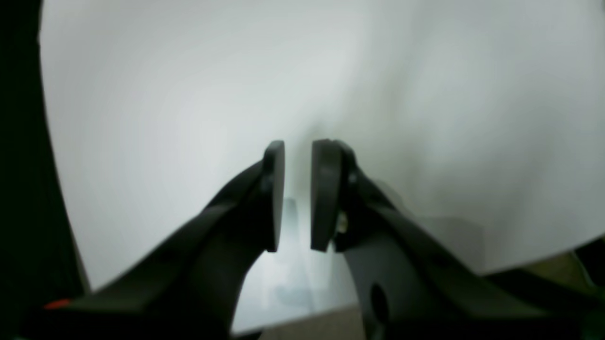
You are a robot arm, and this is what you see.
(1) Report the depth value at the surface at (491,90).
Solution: 7.3 inches
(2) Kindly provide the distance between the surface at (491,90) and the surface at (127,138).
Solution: 11.0 inches
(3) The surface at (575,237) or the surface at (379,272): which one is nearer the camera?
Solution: the surface at (379,272)
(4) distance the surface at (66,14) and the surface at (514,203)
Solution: 15.0 inches
